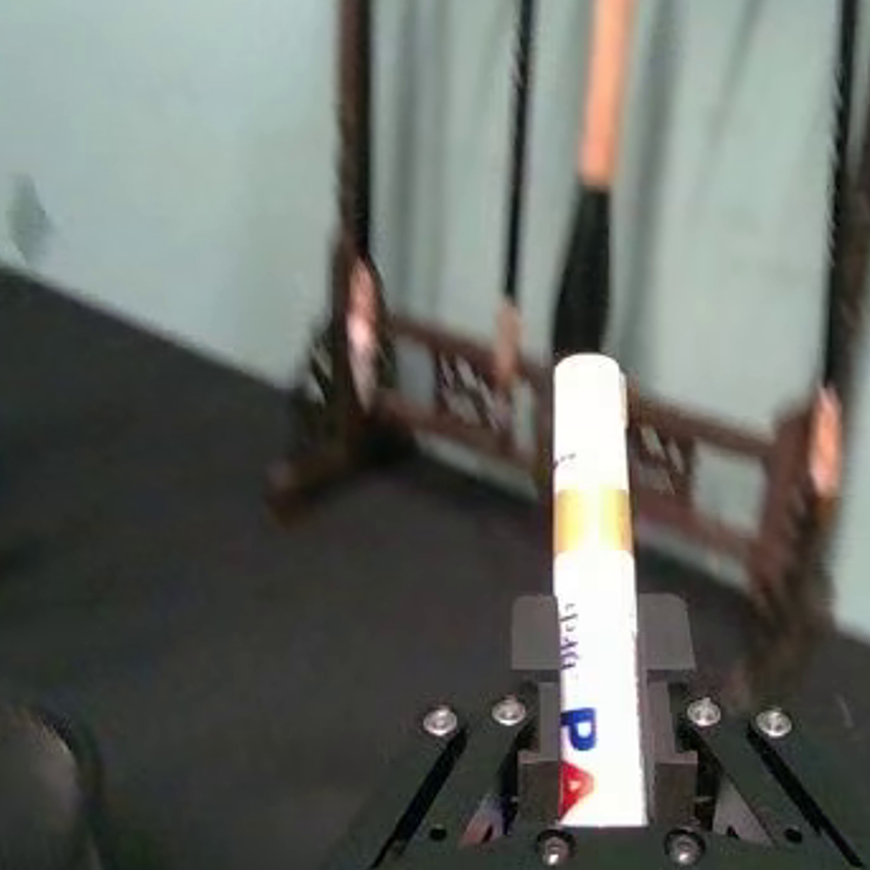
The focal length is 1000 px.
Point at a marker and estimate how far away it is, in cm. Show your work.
Position in the image: (594, 566)
Opposite edges: (556, 591), (635, 589)
Span in the image = sqrt((635 - 556)^2 + (591 - 589)^2) = 79 px
Real span ≈ 1.2 cm
Depth = focal length * real span / span in the image = 1000 * 1.2 / 79 = 15.2 cm
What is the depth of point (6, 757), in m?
0.25
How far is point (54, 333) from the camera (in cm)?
69.4
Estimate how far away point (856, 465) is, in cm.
42.7
